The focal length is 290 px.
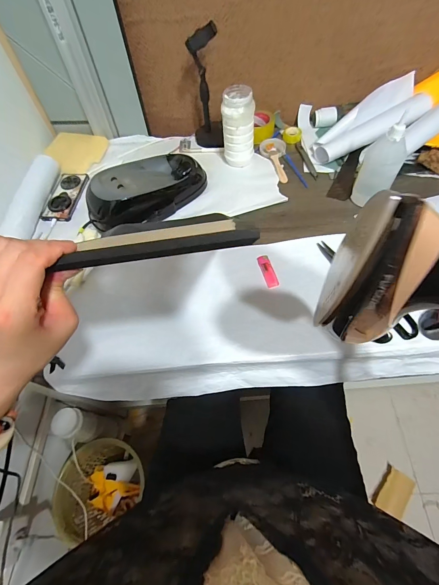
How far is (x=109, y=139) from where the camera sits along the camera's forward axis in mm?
870

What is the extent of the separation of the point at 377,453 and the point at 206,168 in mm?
1099

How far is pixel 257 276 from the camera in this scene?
0.60m

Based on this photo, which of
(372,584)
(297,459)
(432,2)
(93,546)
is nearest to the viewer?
(372,584)

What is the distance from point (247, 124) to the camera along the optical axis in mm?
695

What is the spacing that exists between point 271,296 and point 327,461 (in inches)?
12.51

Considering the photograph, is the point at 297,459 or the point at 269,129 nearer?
the point at 297,459

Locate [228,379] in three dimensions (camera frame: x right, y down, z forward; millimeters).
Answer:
(18, 170, 560)

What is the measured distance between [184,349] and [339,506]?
32.8cm

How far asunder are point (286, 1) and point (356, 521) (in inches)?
37.64

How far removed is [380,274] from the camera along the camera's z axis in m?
0.19

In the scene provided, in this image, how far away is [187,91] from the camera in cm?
82.8

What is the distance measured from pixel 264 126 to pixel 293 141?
0.331 feet

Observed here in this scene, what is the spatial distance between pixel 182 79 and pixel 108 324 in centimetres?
71.4

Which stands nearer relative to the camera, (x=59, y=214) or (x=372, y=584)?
(x=372, y=584)

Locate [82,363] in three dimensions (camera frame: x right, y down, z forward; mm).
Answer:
(-257, 133, 537)

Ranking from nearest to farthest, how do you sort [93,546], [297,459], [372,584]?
[372,584] < [93,546] < [297,459]

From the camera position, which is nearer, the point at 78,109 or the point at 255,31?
the point at 255,31

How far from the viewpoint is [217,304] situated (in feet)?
1.89

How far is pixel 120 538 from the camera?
254 mm

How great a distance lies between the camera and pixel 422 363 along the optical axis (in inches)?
20.69

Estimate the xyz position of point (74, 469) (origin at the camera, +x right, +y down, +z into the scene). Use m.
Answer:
(-0.438, 0.535, 0.865)

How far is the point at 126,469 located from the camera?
91.8cm
